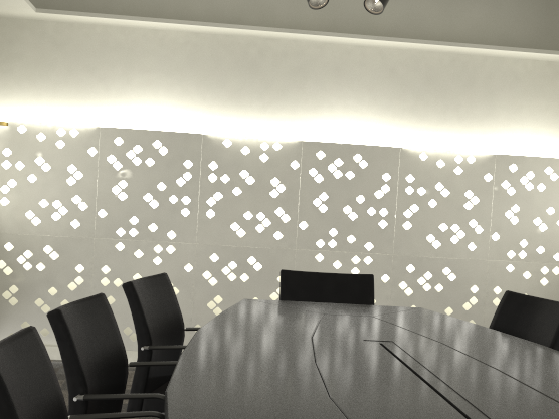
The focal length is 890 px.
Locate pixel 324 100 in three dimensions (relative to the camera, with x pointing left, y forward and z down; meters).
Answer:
(-0.27, 5.49, -0.66)

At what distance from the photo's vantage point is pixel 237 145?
17.5ft

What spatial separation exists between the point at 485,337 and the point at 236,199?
2.62m

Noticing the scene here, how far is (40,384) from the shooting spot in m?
1.89

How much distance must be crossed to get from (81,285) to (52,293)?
0.25m

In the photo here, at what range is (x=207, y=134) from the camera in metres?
5.43

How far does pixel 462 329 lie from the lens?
121 inches

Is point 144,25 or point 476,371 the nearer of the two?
point 476,371

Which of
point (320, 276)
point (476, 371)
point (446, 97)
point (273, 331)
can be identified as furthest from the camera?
point (446, 97)

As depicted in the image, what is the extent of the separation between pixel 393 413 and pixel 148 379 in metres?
1.43

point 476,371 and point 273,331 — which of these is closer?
point 476,371

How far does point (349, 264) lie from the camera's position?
540 cm

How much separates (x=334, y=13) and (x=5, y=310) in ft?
8.69

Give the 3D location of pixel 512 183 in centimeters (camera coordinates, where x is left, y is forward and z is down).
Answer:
(-143, 545, -16)

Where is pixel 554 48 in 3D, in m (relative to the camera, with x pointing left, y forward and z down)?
(-1.72, 5.61, -1.01)

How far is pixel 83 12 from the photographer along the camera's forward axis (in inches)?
202

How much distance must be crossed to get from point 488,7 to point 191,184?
2143 millimetres

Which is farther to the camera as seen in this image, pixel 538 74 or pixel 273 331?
pixel 538 74

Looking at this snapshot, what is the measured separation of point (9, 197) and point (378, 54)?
2367 mm

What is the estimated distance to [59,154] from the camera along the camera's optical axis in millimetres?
5227

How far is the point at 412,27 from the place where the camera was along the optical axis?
18.1 feet

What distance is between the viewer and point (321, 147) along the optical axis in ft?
17.5

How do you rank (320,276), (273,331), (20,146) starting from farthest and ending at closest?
(20,146) → (320,276) → (273,331)
